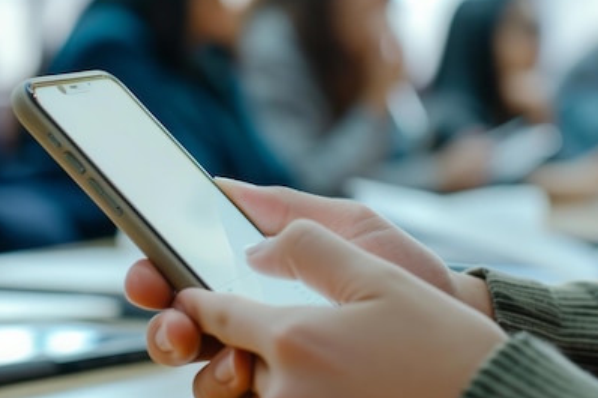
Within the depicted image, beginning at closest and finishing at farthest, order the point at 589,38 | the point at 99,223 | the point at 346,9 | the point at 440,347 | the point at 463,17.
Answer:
the point at 440,347
the point at 99,223
the point at 346,9
the point at 463,17
the point at 589,38

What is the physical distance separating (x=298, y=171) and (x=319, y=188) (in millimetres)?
159

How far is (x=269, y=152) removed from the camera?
2.07 metres

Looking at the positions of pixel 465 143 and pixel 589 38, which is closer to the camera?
pixel 465 143

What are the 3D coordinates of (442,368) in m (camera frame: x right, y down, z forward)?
(0.05, 0.05, 0.33)

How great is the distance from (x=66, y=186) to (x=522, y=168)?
105cm

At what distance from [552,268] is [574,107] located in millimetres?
2416

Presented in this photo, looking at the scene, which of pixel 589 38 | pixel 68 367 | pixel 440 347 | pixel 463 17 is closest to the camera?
pixel 440 347

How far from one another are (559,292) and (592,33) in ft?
15.7

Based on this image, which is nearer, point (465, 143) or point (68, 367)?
point (68, 367)

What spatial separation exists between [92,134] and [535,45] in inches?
149

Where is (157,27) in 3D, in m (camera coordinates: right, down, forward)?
(-0.27, -0.32, 2.01)

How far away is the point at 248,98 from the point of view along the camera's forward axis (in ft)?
7.57

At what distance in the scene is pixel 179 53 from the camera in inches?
81.1

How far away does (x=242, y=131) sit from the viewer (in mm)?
2099

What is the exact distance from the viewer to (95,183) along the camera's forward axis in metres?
0.42

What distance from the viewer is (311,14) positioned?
7.47ft

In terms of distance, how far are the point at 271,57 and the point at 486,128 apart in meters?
1.44

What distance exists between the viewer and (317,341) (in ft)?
1.11

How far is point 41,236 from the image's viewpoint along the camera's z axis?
4.99 feet

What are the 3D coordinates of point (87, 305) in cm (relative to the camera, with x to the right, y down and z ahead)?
(-16, 8, 79)

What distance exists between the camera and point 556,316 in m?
0.48

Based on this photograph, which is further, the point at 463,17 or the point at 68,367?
the point at 463,17
